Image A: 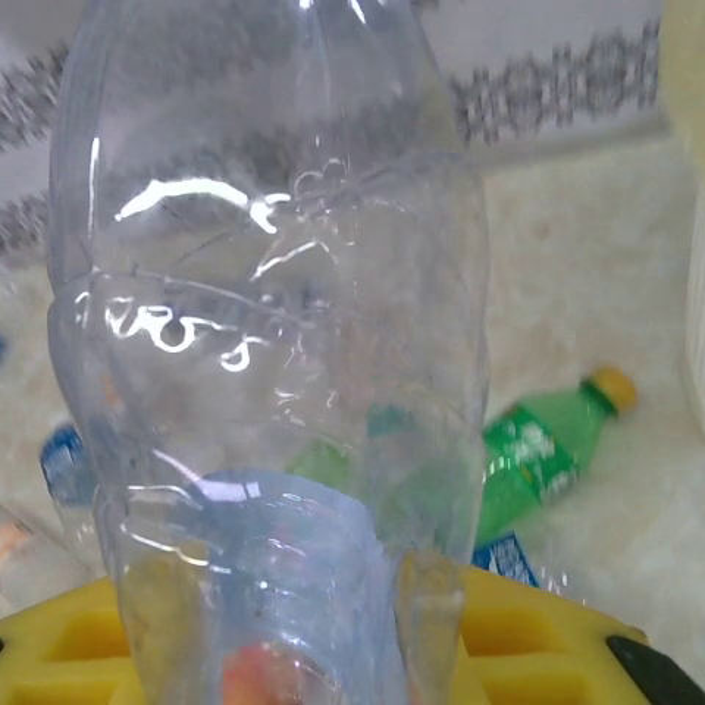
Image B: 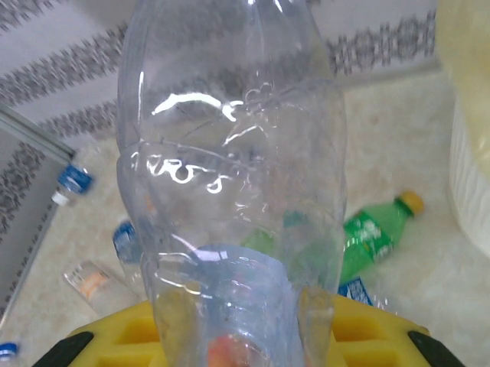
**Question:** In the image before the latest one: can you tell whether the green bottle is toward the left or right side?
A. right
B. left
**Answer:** A

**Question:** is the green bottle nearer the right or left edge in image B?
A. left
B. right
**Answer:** B

